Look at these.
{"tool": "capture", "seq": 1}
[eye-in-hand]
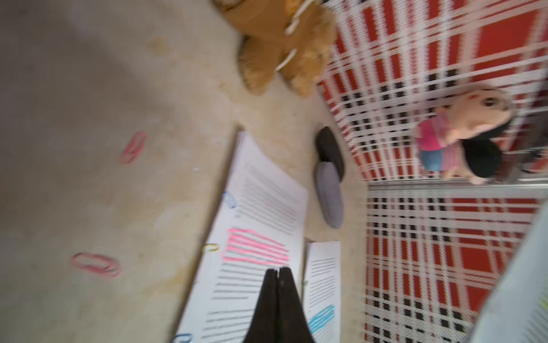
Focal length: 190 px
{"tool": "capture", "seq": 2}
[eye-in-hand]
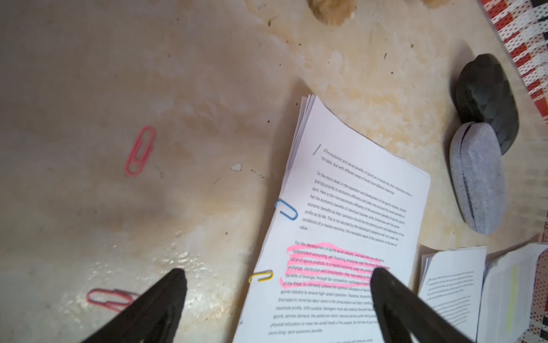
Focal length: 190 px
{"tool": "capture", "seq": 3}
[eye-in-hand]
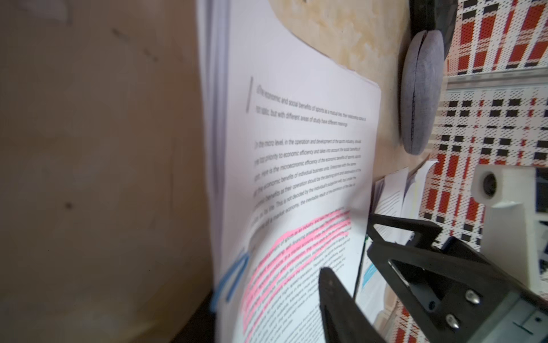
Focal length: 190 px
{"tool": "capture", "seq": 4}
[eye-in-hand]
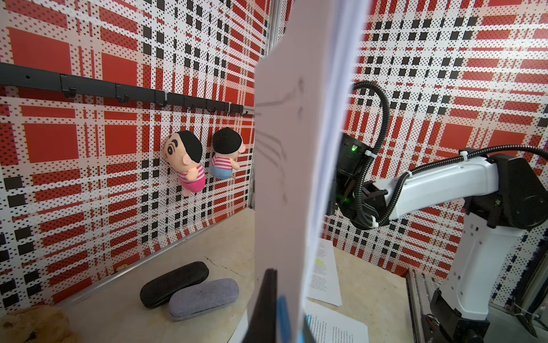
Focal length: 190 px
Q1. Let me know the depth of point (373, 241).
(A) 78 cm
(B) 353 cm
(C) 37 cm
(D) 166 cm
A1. A

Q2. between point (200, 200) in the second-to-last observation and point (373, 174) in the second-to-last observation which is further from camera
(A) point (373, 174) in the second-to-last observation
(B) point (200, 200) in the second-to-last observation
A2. A

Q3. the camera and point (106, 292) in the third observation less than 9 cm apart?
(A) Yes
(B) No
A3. A

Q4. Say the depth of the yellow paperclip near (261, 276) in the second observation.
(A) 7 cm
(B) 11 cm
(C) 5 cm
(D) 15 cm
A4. D

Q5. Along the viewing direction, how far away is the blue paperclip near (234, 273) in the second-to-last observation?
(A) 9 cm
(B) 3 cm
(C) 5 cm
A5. A

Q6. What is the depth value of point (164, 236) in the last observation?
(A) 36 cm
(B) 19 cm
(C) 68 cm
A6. C

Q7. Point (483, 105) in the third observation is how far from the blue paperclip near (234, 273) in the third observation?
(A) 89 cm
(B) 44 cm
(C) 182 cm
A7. A

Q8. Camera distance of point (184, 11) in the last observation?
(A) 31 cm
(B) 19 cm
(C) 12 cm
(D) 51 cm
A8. D

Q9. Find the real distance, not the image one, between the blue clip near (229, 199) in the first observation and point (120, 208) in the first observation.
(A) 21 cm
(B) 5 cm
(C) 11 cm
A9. C

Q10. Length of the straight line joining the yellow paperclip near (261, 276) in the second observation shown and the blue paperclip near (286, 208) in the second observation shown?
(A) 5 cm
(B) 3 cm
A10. A

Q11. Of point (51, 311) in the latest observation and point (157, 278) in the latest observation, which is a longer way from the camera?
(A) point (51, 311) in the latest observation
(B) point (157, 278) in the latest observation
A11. B

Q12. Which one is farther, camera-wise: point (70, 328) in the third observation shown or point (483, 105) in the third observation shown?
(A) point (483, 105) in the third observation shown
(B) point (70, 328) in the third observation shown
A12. A

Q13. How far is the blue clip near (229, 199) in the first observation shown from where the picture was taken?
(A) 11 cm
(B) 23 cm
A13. B

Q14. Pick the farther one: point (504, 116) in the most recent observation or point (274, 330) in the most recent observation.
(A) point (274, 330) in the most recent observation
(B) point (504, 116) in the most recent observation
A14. B

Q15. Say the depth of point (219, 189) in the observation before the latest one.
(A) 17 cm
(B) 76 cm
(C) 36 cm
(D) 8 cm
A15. D

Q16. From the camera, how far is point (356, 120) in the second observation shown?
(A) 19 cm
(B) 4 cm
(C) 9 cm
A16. A

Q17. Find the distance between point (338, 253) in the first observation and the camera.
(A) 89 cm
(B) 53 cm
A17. B

